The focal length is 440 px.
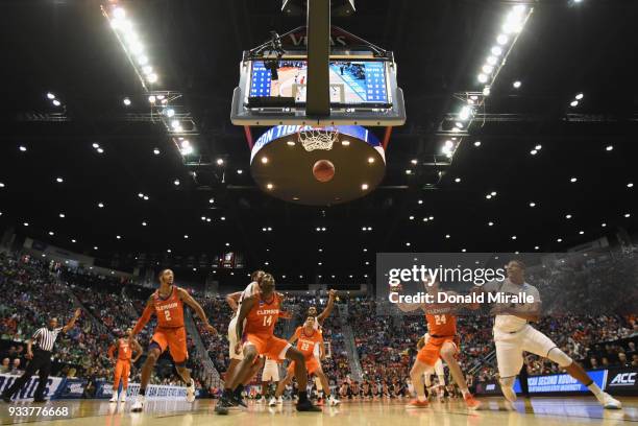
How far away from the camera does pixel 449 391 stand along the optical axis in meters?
19.0

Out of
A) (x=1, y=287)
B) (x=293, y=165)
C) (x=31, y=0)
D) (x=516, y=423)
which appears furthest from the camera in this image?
(x=1, y=287)

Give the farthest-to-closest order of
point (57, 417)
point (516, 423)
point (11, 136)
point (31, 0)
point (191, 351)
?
point (191, 351) > point (11, 136) > point (31, 0) > point (57, 417) > point (516, 423)

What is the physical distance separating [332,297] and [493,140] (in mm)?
9345

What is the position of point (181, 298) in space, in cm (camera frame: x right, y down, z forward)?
(-199, 124, 634)

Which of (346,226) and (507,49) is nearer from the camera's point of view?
(507,49)

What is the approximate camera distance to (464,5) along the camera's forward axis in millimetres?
8883

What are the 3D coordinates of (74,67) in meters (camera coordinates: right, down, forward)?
(-6.08, -3.62, 10.84)

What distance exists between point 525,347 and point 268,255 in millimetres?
25430

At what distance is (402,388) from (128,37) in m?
19.4

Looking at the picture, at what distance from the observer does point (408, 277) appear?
1249 inches

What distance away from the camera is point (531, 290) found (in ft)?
17.1

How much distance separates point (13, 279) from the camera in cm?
2128

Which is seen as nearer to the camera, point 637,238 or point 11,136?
point 11,136

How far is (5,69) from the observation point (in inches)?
429

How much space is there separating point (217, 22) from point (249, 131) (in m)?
2.84

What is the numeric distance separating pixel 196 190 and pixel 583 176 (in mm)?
15207

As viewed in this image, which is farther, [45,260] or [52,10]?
[45,260]

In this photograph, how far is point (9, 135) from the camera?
544 inches

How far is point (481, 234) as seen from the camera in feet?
78.7

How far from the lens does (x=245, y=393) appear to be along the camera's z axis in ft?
72.5

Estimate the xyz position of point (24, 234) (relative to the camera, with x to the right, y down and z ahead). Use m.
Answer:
(-17.24, 1.25, 25.50)

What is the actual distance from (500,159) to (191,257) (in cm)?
2236
